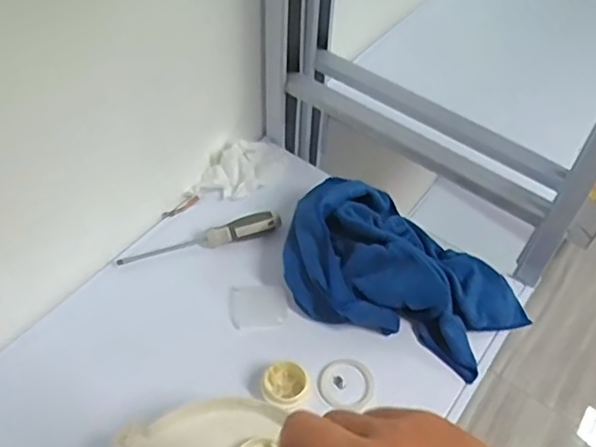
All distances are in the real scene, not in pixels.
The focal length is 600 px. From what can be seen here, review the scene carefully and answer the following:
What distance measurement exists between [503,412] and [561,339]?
1.278 ft

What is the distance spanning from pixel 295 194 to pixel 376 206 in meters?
0.121

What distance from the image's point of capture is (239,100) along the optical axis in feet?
2.513

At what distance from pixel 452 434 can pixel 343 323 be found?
1.169 feet

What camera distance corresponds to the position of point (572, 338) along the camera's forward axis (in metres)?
1.831

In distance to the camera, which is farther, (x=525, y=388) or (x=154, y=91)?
(x=525, y=388)

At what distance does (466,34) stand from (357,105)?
184 millimetres

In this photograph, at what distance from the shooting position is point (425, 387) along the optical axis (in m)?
0.639

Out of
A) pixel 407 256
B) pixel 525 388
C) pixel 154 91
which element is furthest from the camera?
pixel 525 388

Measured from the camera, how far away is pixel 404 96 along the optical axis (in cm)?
77.6

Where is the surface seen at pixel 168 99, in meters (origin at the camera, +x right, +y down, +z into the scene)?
(-0.151, -0.145, 0.717)

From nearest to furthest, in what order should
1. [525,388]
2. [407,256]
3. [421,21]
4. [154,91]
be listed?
1. [407,256]
2. [154,91]
3. [421,21]
4. [525,388]

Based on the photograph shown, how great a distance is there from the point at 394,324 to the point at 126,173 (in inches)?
13.99

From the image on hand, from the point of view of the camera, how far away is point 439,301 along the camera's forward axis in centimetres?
62.4

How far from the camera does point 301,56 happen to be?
775mm

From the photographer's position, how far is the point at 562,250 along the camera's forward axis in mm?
1815

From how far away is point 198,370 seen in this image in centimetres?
61.5

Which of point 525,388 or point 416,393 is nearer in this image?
point 416,393

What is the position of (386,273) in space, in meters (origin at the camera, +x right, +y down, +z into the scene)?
(0.092, 0.052, 0.623)

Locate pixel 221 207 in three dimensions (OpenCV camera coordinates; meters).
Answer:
(-0.094, -0.020, 0.748)

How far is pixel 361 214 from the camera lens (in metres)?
0.660

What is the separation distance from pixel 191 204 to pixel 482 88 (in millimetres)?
422

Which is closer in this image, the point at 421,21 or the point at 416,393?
the point at 416,393
